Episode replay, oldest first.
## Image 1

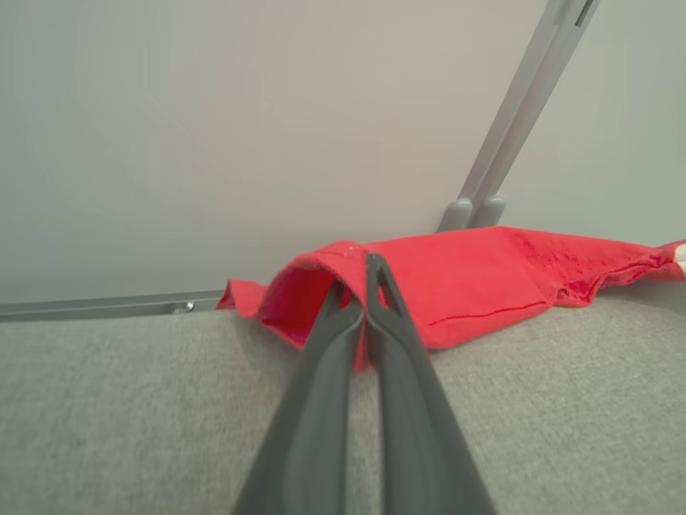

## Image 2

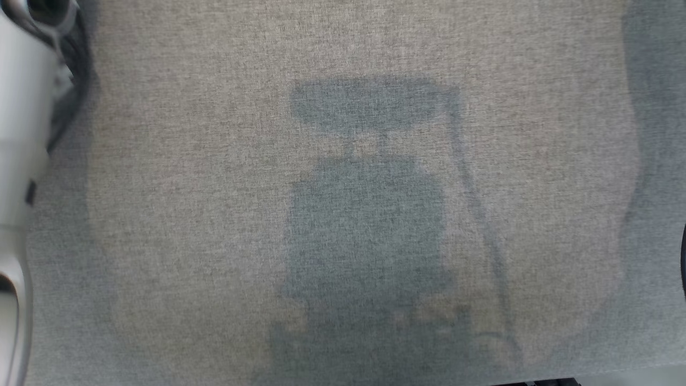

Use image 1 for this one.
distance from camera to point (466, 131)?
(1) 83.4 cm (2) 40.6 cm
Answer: (2)
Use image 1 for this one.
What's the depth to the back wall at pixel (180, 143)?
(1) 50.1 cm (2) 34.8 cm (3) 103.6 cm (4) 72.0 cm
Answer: (2)
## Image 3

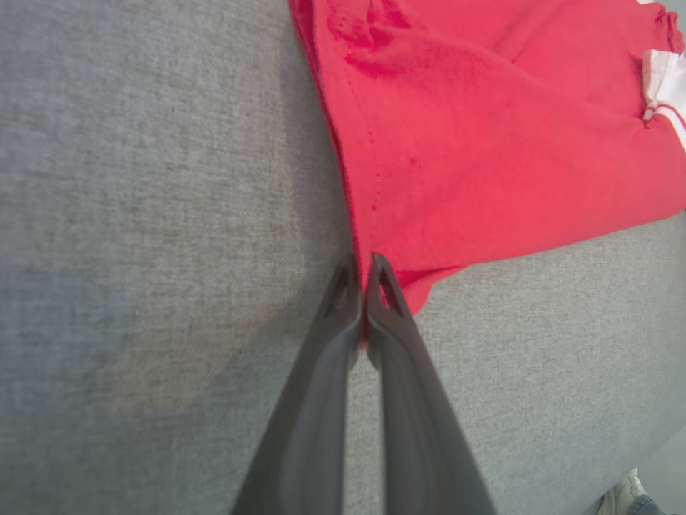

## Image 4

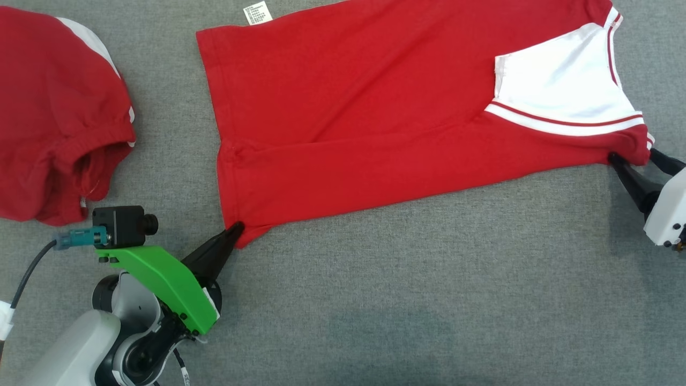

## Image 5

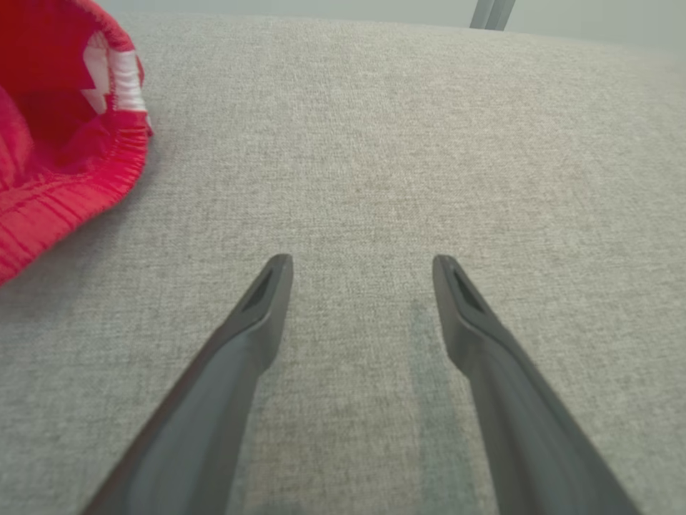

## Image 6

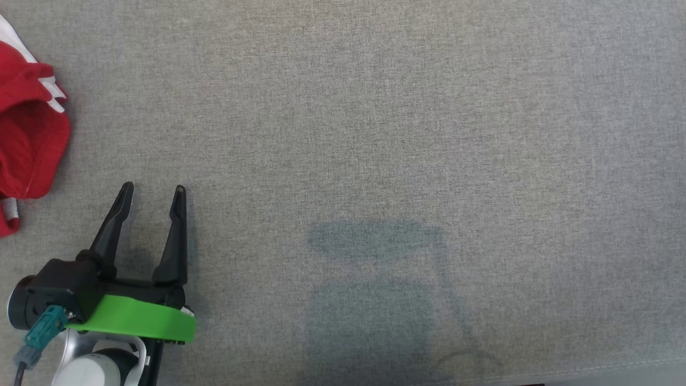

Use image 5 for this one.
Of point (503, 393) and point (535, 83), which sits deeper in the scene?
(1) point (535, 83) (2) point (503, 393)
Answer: (1)
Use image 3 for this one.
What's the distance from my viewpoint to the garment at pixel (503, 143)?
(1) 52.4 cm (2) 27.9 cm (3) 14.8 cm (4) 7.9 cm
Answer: (3)
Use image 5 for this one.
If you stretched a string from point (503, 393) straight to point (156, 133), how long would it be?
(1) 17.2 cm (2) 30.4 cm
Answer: (1)
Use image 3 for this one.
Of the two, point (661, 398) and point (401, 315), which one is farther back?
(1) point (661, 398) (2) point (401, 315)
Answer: (1)
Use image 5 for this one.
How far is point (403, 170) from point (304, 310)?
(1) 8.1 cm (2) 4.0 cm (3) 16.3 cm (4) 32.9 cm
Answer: (1)
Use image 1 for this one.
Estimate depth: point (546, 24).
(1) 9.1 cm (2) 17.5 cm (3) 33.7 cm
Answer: (3)
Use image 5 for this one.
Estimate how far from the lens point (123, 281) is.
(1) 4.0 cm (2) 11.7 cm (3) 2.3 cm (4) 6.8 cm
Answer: (2)
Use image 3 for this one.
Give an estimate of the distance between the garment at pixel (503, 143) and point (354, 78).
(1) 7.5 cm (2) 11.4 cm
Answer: (1)
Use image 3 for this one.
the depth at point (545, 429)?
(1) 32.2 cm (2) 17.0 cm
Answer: (2)
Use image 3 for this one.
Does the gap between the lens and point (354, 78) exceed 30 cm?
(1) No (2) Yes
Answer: (1)
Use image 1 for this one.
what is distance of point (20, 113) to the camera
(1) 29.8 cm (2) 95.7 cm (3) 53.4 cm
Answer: (1)
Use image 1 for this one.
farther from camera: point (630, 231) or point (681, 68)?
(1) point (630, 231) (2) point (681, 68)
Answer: (1)
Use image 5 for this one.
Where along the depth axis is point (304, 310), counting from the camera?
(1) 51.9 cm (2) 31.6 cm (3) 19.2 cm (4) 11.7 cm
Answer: (4)
